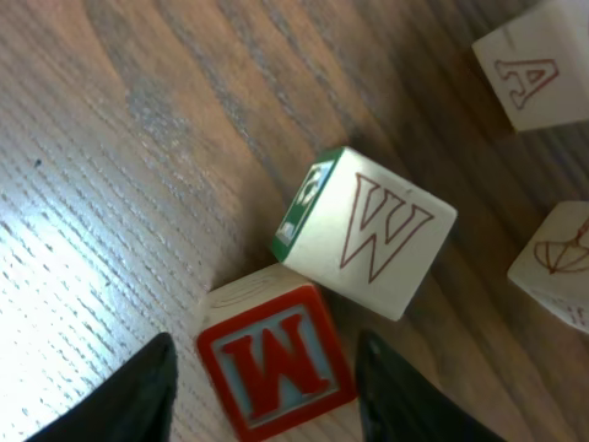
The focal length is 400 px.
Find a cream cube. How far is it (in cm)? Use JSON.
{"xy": [566, 59], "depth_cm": 9.2}
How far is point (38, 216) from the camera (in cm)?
11.0
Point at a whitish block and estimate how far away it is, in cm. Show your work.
Location: (365, 227)
Edge pixels: (331, 288), (393, 174)
Apparent size = √((393 - 331)² + (288 - 174)²) = 130 px
True size ≈ 2.9 cm
Distance from the camera = focal length × true size / apparent size = 400 × 2.9 / 130 = 8.9 cm
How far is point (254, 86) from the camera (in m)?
0.11
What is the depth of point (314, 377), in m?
0.09
